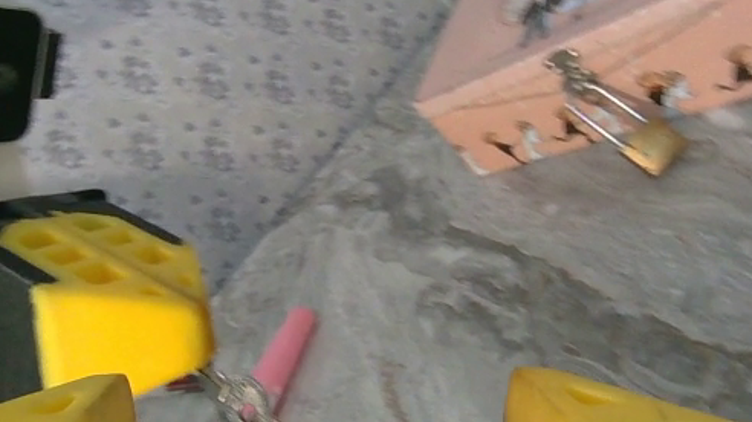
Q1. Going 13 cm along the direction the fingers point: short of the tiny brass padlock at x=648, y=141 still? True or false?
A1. True.

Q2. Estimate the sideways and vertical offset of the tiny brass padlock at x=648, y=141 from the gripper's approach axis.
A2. Right: 19.8 cm, down: 6.5 cm.

